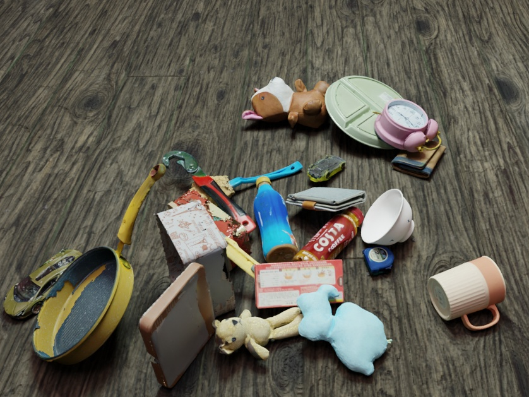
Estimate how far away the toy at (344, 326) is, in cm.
94.9
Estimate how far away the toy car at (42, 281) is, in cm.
103.9
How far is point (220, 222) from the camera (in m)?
1.062
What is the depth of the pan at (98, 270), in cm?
93.8
